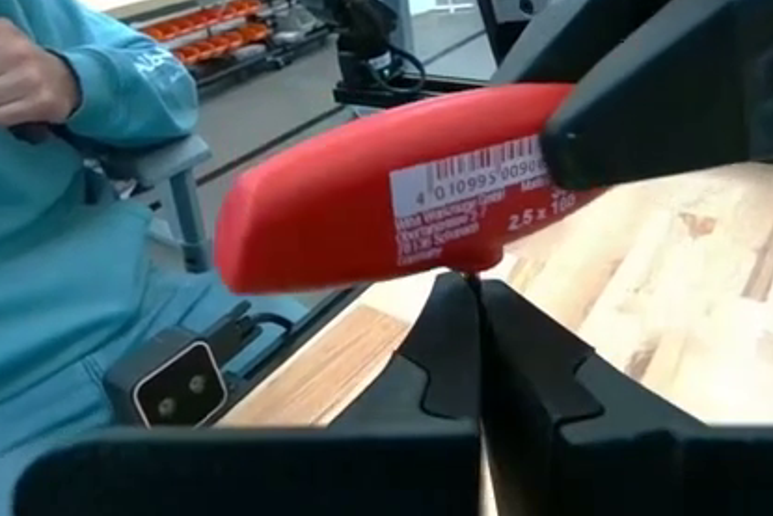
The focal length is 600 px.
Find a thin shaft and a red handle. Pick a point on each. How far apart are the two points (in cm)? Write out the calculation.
Thin shaft: at (472, 282), depth ≈ 10.0 cm
Red handle: at (380, 209), depth ≈ 8.4 cm
Offset in the image plane ≈ 1.9 cm
Depth offset = 10.0 - 8.4 = 1.6 cm
Total distance = √(offset in the image plane² + depth offset²) = √(1.9² + 1.6²) = 2.5 cm
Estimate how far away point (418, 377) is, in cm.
6.8
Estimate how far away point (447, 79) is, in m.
0.72
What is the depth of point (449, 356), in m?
0.07
